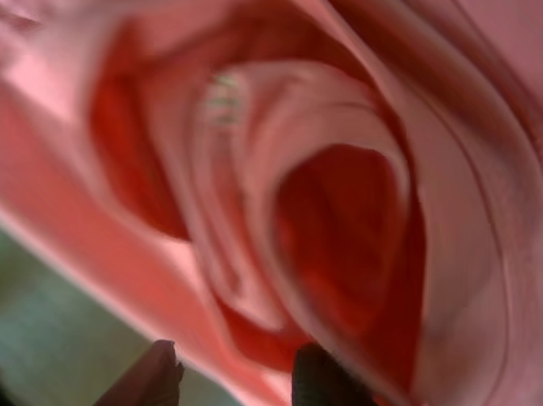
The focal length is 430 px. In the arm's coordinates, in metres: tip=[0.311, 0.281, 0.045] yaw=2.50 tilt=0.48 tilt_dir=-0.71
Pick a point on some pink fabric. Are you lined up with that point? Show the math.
Pink fabric: pixel (324, 157)
Going straight down, the gripper lands at: (310, 257)
Gap right in the picture ~ 0.006 m
Gap up in the picture ~ 0.038 m
Picture right, in the arm's axes = (cos(yaw), sin(yaw)) = (cos(2.50), sin(2.50)) = (-0.801, 0.598)
Picture up, in the arm's axes = (-sin(yaw), cos(yaw)) = (-0.598, -0.801)
Move = gap right * picture right + gap up * picture up = 0.006 * (-0.801, 0.598) + 0.038 * (-0.598, -0.801) = (-0.028, -0.027) m
New position = tip + move = (0.311, 0.281) + (-0.028, -0.027) = (0.283, 0.254) m
Length of the move = sqrt((-0.028)**2 + (-0.027)**2) = 0.039 m
Lined up (within 0.02 m)? 0.039 >= 0.02, so no
